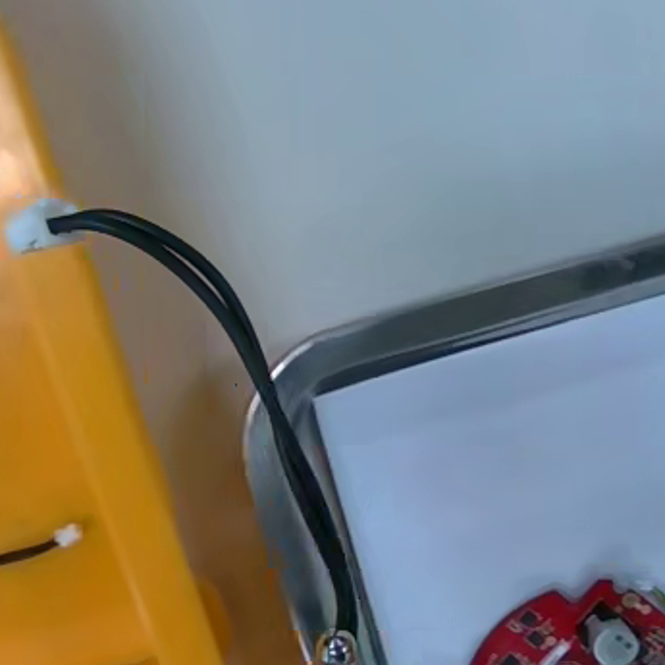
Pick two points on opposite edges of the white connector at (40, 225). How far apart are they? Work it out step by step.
Real span ≈ 1.0 cm
Edge pixels: (36, 201), (44, 247)
Apparent span = √((44 − 36)² + (247 − 201)²) = 47 px
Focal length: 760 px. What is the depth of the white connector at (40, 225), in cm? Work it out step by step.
Distance from the camera = focal length × real span ÷ apparent span = 760 × 1.0 ÷ 47 = 16.2 cm
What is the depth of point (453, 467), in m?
0.269
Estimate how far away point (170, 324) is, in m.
0.248
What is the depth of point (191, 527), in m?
0.267
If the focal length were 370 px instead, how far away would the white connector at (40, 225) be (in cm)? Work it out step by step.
Distance from the camera = focal length × real span ÷ apparent span = 370 × 1.0 ÷ 47 = 7.9 cm
